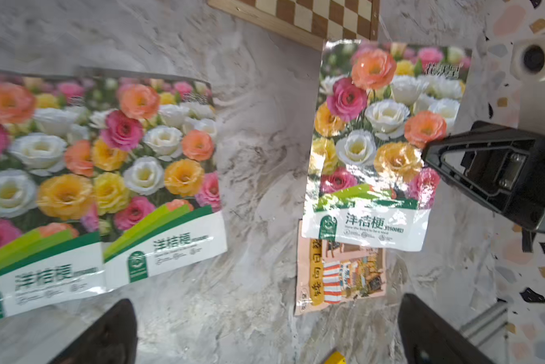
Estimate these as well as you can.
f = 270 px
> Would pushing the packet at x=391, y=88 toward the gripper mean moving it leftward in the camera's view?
yes
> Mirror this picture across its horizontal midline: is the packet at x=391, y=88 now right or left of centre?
right
